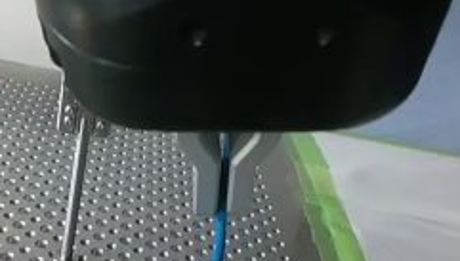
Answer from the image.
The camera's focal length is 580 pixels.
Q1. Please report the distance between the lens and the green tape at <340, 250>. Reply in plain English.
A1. The green tape at <340, 250> lies at roughly 0.503 m from the camera.

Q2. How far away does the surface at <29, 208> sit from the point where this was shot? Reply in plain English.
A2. The camera depth at the surface at <29, 208> is 0.439 m.

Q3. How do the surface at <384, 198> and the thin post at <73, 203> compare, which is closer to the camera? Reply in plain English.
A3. Depth-wise, of the surface at <384, 198> and the thin post at <73, 203>, the nearer is the thin post at <73, 203>.

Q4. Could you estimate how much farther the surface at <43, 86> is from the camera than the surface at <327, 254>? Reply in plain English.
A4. With the surface at <327, 254> set to zero depth, the surface at <43, 86> sits at 0.185 m.

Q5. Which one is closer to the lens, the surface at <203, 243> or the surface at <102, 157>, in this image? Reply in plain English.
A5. For the surface at <203, 243> versus the surface at <102, 157>, closer to the camera is the surface at <203, 243>.

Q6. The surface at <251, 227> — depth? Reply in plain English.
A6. In camera coordinates, the surface at <251, 227> has a depth of 0.498 m.

